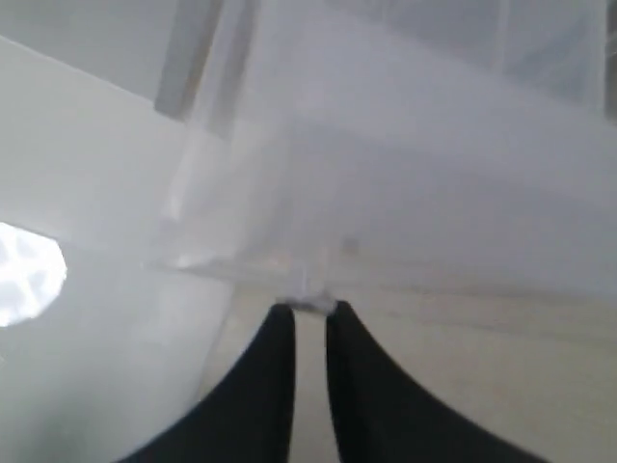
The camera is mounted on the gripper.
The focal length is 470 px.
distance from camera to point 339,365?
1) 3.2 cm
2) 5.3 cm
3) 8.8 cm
3
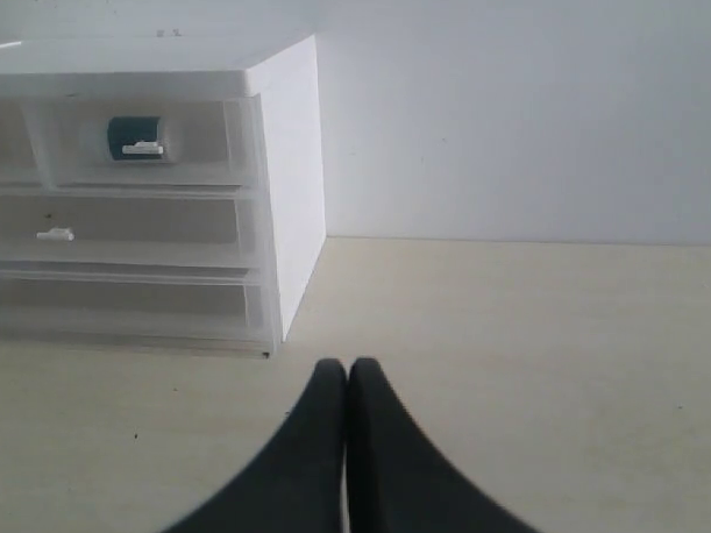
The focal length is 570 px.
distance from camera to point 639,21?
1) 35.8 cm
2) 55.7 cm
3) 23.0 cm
2
